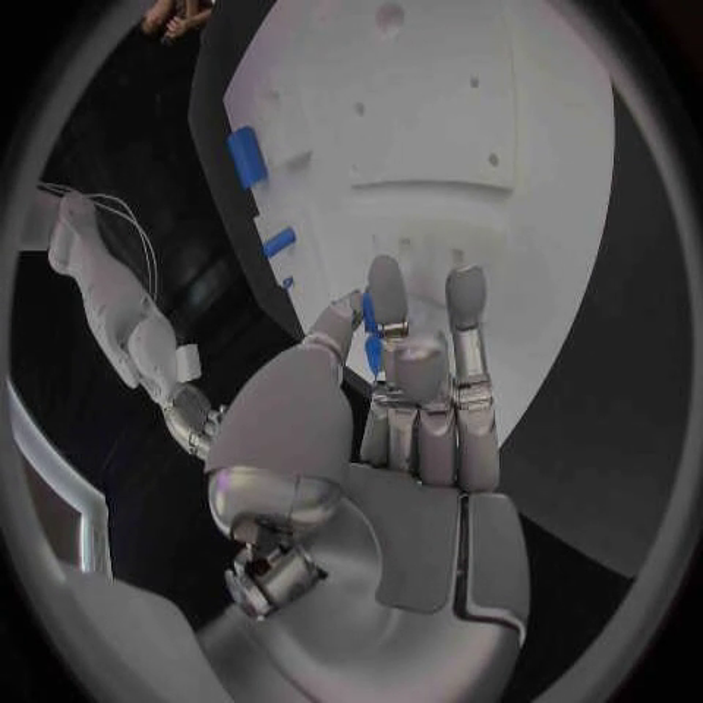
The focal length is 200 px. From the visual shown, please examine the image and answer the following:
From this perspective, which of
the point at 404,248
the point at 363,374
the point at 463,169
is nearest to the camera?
the point at 463,169

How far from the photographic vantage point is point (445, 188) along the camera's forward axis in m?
0.093

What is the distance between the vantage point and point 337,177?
0.453ft

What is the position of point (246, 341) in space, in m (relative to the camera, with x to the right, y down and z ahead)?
(-0.640, -0.056, 1.065)

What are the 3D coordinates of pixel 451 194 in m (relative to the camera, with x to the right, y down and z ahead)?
(0.055, -0.073, 0.092)

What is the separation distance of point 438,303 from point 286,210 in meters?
0.176

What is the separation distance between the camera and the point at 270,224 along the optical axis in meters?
0.231

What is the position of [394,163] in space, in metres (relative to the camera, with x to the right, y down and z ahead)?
(0.023, -0.092, 0.098)

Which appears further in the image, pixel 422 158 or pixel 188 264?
pixel 188 264

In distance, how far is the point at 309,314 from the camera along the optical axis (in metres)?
0.319

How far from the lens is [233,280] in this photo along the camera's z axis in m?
0.883

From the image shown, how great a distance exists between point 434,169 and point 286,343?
3.331ft

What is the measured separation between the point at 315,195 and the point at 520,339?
0.640 feet

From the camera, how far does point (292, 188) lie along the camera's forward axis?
0.592 feet

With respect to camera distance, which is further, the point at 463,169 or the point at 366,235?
the point at 366,235

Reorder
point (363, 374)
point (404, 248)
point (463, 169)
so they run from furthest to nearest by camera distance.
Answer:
1. point (363, 374)
2. point (404, 248)
3. point (463, 169)

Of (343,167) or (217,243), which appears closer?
(343,167)

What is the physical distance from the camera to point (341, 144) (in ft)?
0.371

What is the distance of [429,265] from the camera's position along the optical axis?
0.122 metres

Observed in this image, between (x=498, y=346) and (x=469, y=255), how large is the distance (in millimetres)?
59

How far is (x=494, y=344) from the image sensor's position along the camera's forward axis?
0.123 m

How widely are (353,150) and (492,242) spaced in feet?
0.332

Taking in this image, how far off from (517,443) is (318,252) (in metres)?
0.262
